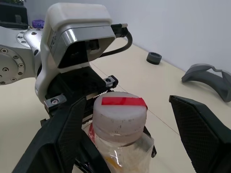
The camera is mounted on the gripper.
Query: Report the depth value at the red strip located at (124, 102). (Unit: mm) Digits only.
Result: 108
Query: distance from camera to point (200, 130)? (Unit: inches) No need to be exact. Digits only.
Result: 3
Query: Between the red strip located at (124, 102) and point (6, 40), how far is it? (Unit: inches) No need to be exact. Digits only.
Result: 6
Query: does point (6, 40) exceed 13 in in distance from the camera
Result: No
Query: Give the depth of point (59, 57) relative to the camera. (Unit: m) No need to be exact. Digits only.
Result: 0.10
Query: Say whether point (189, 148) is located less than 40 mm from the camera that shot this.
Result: No
